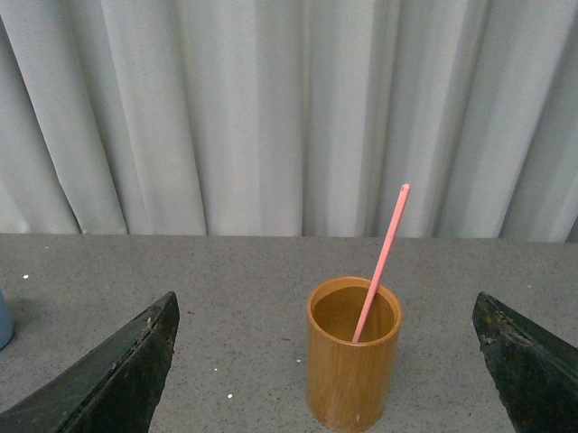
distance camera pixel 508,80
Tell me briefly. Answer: Its depth is about 518 mm.
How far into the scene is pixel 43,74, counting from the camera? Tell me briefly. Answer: Depth: 489 mm.
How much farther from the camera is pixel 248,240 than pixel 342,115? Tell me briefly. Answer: Pixel 248,240 is farther by 82 mm.
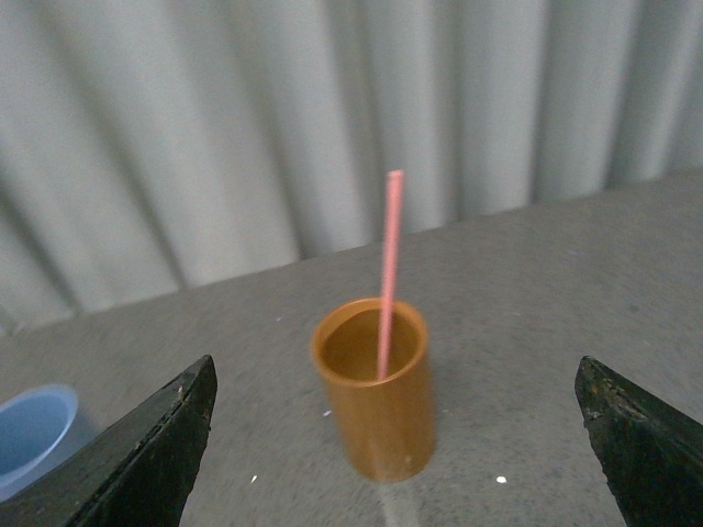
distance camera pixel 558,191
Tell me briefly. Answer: Its depth is about 671 mm.
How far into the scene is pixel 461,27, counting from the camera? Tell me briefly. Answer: Depth: 521 mm.
